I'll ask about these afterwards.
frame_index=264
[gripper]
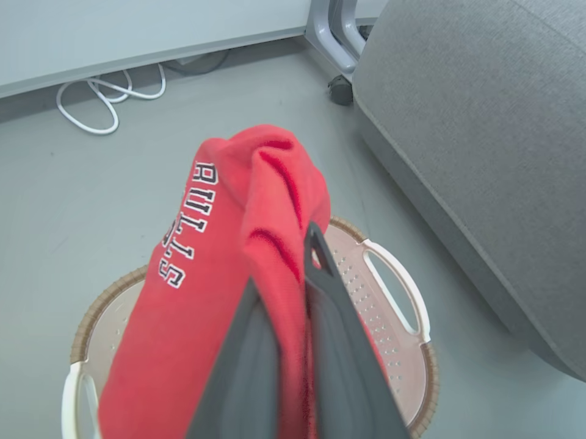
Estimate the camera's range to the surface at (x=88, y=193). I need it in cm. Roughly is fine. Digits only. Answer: 47
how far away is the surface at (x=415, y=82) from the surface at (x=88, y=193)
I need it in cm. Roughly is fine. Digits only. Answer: 51
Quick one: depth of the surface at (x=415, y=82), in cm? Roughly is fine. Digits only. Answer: 38
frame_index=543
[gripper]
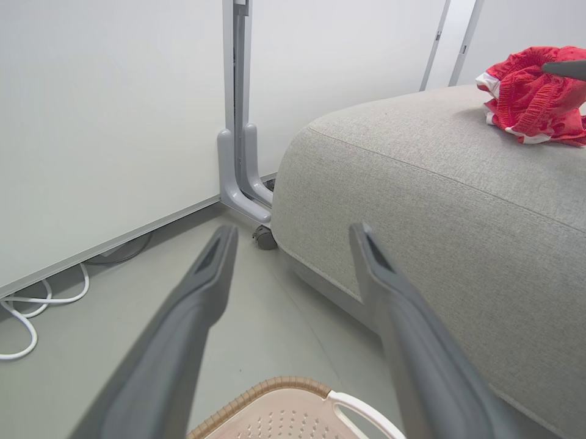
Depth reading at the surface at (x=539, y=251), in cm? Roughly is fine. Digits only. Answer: 28
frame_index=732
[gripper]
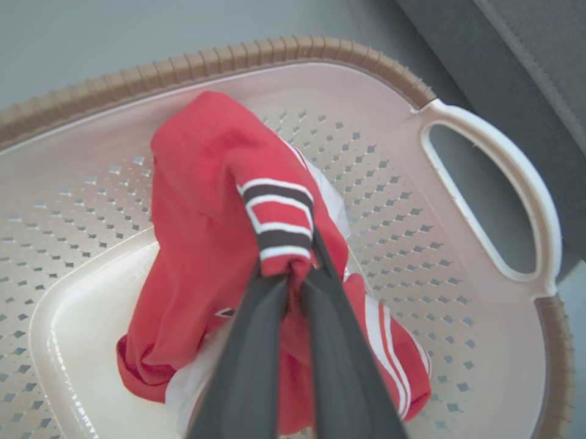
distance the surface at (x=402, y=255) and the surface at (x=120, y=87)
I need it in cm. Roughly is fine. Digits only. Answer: 20
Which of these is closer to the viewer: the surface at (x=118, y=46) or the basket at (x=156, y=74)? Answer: basket at (x=156, y=74)
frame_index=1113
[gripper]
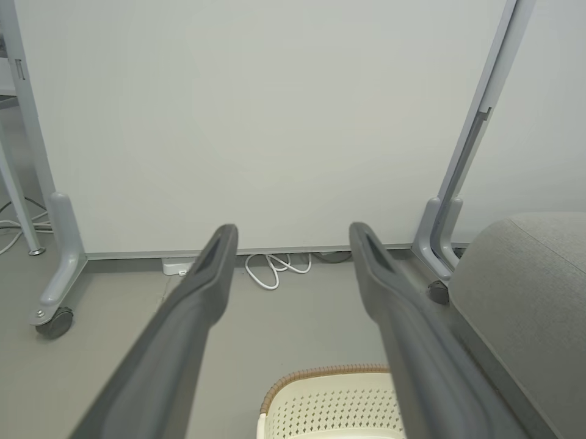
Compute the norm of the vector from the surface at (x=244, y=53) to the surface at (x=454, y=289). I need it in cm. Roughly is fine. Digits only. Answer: 68
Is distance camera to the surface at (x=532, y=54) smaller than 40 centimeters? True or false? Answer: false
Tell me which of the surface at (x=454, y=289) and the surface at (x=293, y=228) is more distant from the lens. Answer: surface at (x=293, y=228)
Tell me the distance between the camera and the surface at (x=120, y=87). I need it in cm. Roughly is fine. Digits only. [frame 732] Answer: 12
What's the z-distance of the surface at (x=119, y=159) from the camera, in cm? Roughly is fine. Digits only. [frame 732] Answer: 15
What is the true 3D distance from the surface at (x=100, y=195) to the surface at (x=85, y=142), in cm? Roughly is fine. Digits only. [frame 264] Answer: 12
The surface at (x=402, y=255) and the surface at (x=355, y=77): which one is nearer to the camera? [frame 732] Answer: surface at (x=355, y=77)
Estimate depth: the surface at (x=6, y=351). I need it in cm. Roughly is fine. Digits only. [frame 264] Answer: 36
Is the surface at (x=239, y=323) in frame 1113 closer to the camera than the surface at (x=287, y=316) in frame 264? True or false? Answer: false
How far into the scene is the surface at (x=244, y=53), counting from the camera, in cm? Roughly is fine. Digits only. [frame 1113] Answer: 58
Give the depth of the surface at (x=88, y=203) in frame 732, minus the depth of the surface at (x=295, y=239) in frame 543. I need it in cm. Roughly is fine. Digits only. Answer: -34
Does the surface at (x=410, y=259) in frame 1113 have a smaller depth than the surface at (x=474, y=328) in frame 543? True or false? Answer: false
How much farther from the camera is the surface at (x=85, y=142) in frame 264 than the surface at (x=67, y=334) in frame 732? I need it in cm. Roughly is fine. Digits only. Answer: 30
